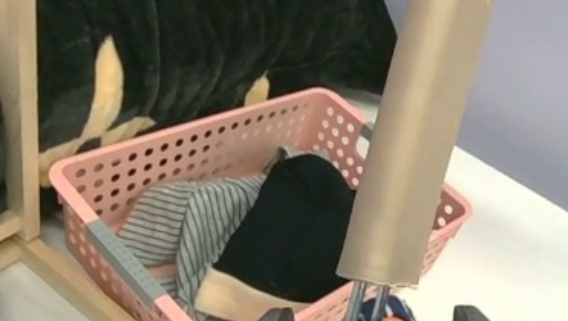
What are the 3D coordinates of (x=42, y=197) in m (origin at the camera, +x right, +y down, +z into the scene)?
(-0.179, 0.030, 0.530)

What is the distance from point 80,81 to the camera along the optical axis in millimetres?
498

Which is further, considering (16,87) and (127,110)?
(127,110)

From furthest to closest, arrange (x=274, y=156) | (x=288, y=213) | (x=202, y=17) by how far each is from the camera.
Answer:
(x=274, y=156) → (x=202, y=17) → (x=288, y=213)

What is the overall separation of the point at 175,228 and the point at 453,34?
0.43m

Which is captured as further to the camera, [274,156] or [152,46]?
[274,156]

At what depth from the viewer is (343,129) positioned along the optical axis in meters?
0.67

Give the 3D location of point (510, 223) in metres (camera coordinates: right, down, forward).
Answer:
(0.255, 0.070, 0.713)

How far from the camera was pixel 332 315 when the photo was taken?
49.2 cm

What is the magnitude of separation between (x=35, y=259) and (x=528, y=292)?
0.45 m

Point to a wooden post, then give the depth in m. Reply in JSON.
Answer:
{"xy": [11, 52], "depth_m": 0.426}

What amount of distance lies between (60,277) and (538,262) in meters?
0.47

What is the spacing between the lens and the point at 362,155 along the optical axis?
2.155ft

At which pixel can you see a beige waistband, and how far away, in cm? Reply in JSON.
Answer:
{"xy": [244, 298], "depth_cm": 49.9}

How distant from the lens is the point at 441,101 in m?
0.13

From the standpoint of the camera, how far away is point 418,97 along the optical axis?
0.13m

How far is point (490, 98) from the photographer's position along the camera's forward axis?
822 mm

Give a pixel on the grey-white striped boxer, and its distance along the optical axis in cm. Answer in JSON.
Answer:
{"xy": [184, 228], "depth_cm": 53.4}

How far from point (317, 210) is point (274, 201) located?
34 millimetres

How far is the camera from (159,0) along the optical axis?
55.8 cm
